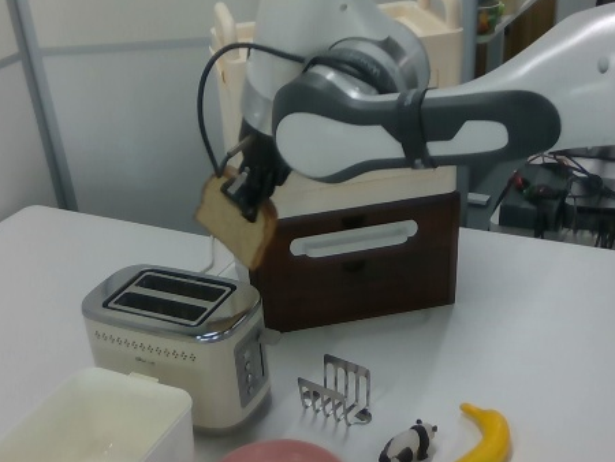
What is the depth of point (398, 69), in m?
0.768
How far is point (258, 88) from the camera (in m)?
0.852
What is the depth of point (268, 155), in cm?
92.3
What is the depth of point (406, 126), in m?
0.692
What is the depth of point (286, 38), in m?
0.787
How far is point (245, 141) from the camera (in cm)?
93.0
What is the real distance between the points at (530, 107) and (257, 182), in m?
0.398
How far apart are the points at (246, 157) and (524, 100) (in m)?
0.374
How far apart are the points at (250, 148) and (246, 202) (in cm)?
7.9
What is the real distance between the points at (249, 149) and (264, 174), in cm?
4.7
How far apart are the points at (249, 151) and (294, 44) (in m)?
0.168
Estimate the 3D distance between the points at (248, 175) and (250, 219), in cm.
10.4
